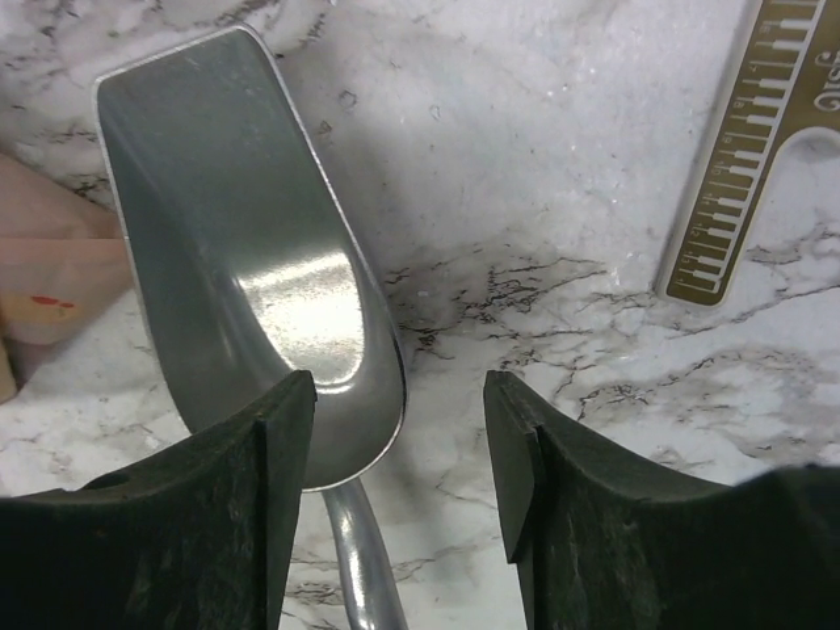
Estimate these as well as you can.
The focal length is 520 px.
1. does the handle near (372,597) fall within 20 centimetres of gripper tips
Yes.
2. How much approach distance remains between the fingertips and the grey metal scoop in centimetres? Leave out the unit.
5.2
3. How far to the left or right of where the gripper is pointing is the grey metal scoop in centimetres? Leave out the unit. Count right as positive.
-5.4
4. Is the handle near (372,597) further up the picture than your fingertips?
No.
